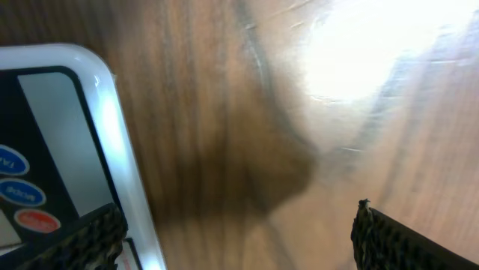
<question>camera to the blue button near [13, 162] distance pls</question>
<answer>8.4 cm or so.</answer>
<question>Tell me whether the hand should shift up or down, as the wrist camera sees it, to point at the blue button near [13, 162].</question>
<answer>Up in the wrist-cam view.</answer>
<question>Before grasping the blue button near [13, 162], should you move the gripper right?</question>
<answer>No.</answer>
